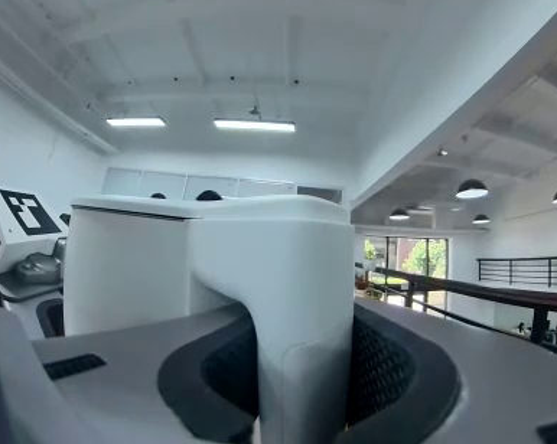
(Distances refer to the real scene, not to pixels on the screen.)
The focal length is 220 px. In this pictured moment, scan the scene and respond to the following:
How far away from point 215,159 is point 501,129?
576.4 cm

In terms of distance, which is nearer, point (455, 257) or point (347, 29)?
point (347, 29)

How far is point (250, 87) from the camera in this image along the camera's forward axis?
325.6cm

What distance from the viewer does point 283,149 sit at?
418.4 centimetres

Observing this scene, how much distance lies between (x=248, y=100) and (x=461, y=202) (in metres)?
6.52

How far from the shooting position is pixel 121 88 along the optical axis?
346.8 centimetres

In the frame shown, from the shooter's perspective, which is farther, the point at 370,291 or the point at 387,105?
the point at 387,105

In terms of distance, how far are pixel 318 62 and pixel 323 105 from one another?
82.8 cm

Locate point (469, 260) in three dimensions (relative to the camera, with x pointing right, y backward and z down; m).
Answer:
(6.590, -5.992, 1.592)

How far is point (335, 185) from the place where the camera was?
407.3 centimetres

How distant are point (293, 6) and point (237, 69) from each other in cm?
140.2

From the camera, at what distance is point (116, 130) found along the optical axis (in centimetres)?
429.5

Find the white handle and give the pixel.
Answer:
(280, 326)

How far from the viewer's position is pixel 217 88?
10.898 ft

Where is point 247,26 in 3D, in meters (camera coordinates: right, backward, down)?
(-0.485, -2.143, -2.456)

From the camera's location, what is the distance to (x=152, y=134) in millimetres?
4408

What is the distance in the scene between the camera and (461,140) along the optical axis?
3.23 meters

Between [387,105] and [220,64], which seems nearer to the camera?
[387,105]
